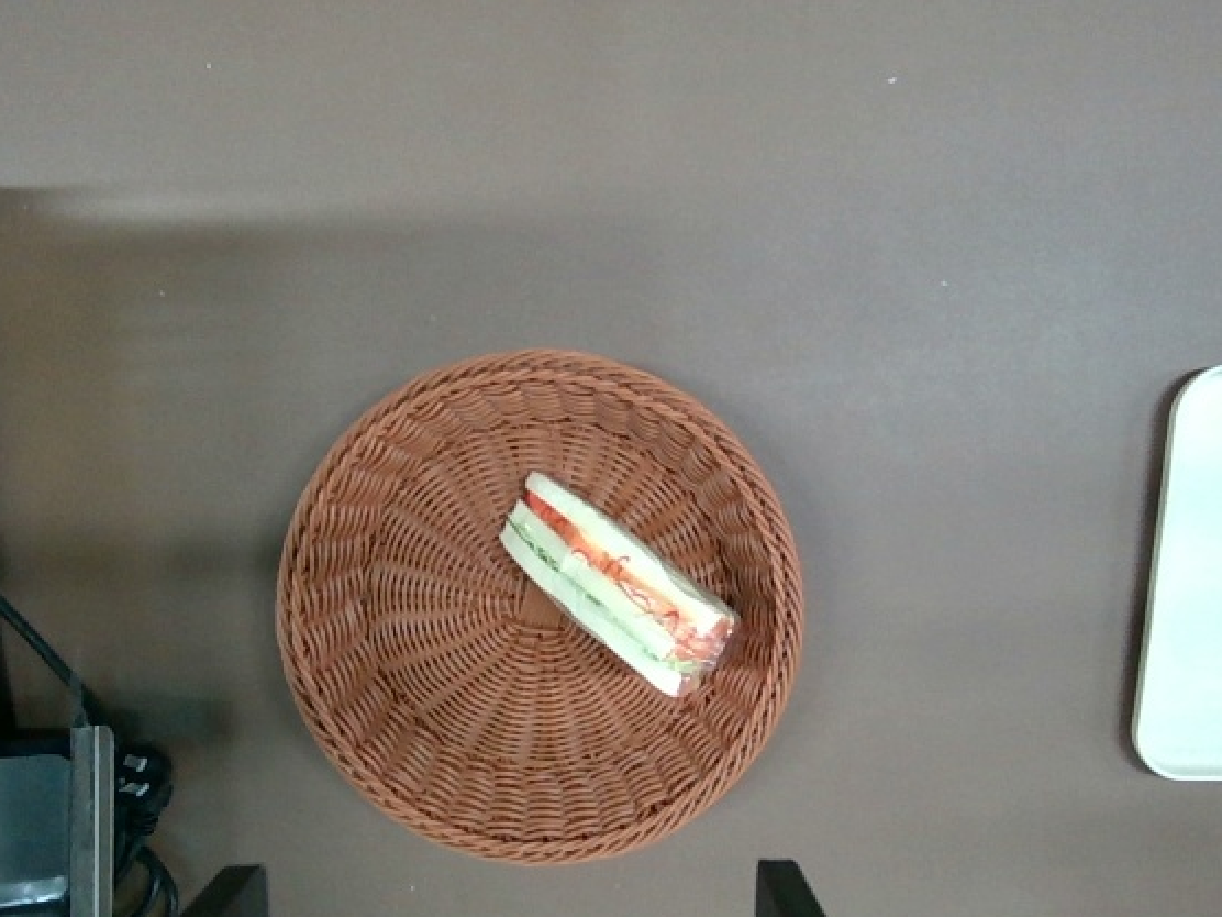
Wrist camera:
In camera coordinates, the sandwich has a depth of 43.3 cm.
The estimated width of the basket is 28.9 cm.
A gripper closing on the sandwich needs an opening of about 5.4 cm.
